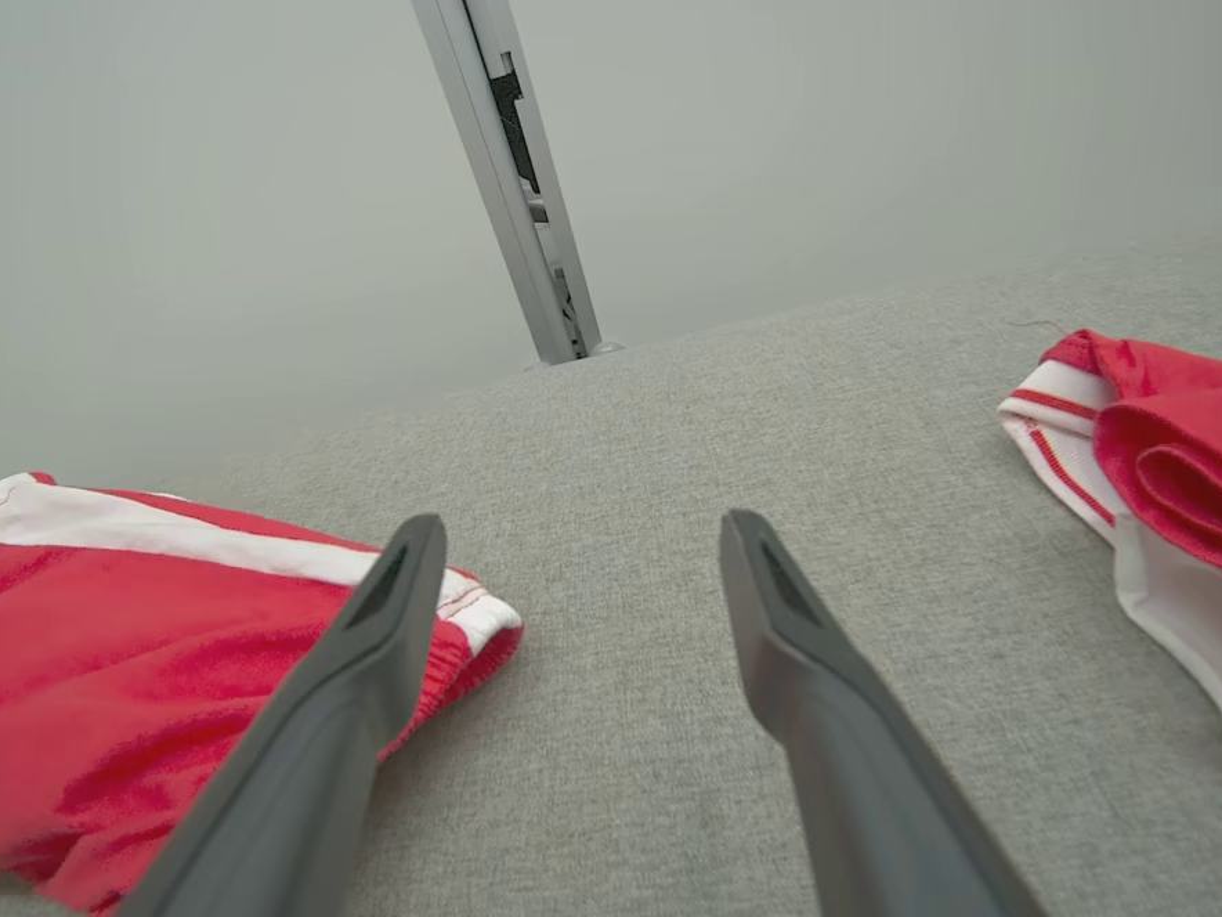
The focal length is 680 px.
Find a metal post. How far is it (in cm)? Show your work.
Location: (503, 158)
Edges: (465, 147), (540, 120)
Apparent span = sqrt((540 - 465)**2 + (147 - 120)**2) = 80 px
Actual span ~ 6.8 cm
Distance = focal length * actual span / apparent span = 680 * 6.8 / 80 = 57.8 cm
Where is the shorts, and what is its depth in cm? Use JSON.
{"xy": [78, 668], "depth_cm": 21.1}
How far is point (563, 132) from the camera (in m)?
0.58
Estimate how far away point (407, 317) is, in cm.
66.1
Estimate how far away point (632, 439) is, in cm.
28.7
